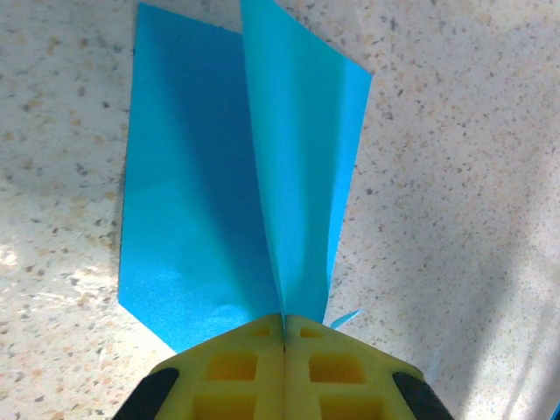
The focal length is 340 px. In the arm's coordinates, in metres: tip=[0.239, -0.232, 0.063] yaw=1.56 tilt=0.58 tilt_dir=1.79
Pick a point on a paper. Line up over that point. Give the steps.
Paper: at (246, 122)
Spot straight below the gripper: (214, 258)
Offset right in the image: about 0.015 m
Offset up in the image: about 0.052 m
Image right, in the arm's axes = (cos(yaw), sin(yaw)) = (cos(1.56), sin(1.56)) = (0.011, 1.000)
Image up, in the arm's axes = (-sin(yaw), cos(yaw)) = (-1.000, 0.011)
Move = offset right * image right + offset up * image up = 0.015 * (0.011, 1.000) + 0.052 * (-1.000, 0.011) = (-0.052, 0.016) m
New position = tip + move = (0.239, -0.232) + (-0.052, 0.016) = (0.187, -0.216) m
Distance to move = sqrt((-0.052)^2 + 0.016^2) = 0.054 m
Already lined up (within 0.02 m)? 0.054 >= 0.02, so no
